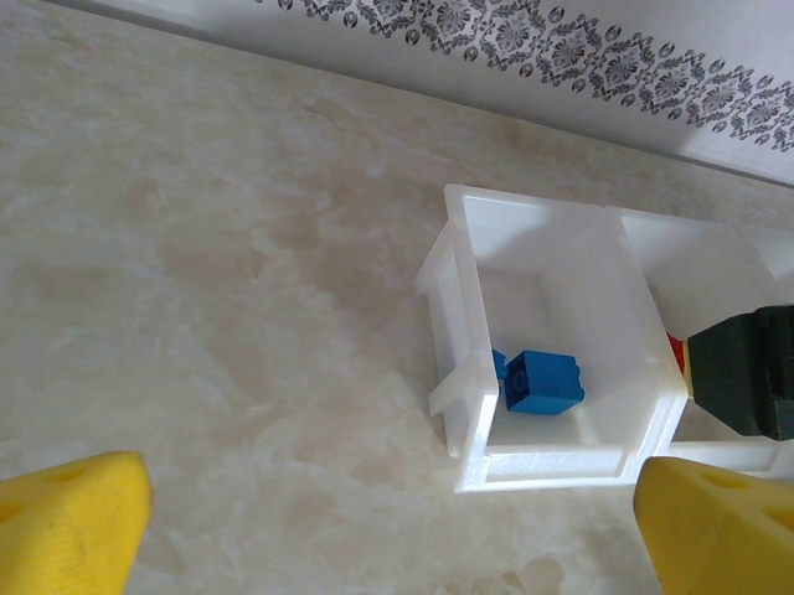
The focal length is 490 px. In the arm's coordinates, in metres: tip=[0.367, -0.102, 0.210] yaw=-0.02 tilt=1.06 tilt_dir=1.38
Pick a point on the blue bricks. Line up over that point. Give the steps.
Blue bricks: at (544, 381)
Where the gripper would land: (275, 566)
Gap right in the image ≈ 0.151 m
Gap up in the image ≈ 0.108 m
Image right, in the arm's axes = (cos(yaw), sin(yaw)) = (cos(-0.02), sin(-0.02)) = (1.000, -0.020)
Image up, in the arm's axes = (-sin(yaw), cos(yaw)) = (0.020, 1.000)
Move = gap right * image right + gap up * image up = 0.151 * (1.000, -0.020) + 0.108 * (0.020, 1.000) = (0.153, 0.105) m
New position = tip + move = (0.367, -0.102) + (0.153, 0.105) = (0.520, 0.003) m
Distance to move = sqrt(0.153^2 + 0.105^2) = 0.186 m
Already lined up (within 0.02 m)? 0.186 >= 0.02, so no
